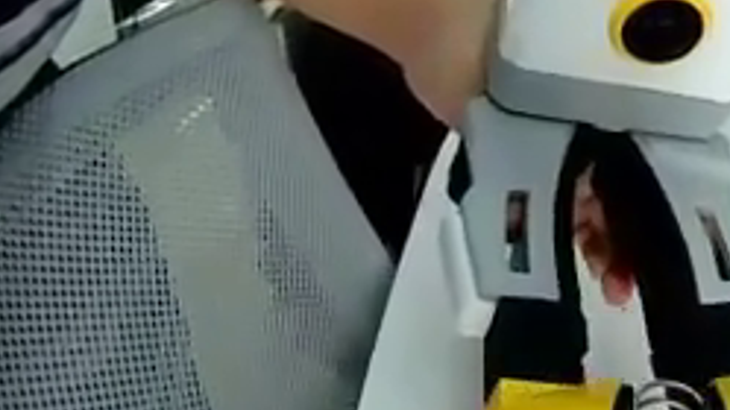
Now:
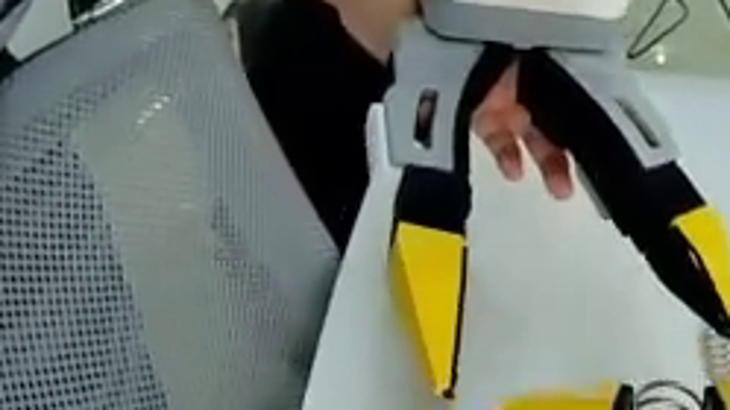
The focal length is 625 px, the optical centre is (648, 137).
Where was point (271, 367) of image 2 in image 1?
[320, 376]
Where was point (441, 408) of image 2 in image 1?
out of view
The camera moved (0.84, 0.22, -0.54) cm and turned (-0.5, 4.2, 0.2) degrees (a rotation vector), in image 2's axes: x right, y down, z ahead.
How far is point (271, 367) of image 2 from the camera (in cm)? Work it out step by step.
Same point in image 1: (320, 376)
Lens distortion: too large to triangulate
Estimated depth ≈ 24.8 cm
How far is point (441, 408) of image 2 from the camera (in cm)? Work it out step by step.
Same point in image 1: out of view, so can't triangulate
Estimated depth ≈ 26.0 cm
